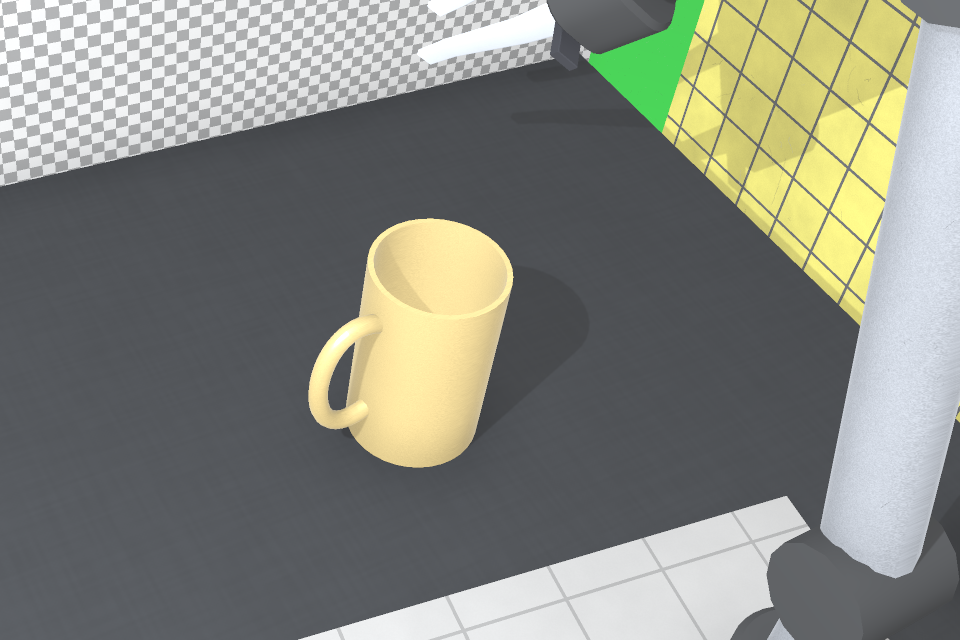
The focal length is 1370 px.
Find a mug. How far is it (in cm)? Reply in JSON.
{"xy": [416, 351], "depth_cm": 68.2}
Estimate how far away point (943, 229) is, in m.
0.486
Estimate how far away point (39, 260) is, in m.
0.809
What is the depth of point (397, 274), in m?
0.733
